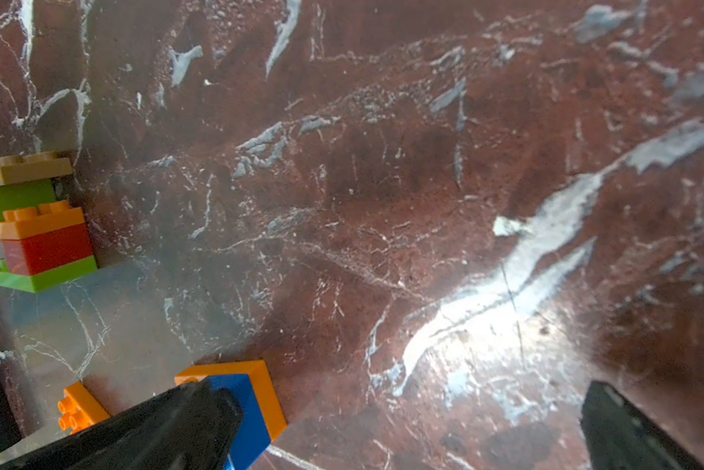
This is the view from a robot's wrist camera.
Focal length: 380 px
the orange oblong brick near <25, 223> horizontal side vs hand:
Left
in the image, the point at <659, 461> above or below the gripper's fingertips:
Below
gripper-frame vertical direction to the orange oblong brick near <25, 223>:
Down
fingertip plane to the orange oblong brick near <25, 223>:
11.6 cm
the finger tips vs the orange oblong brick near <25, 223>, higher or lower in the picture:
Lower
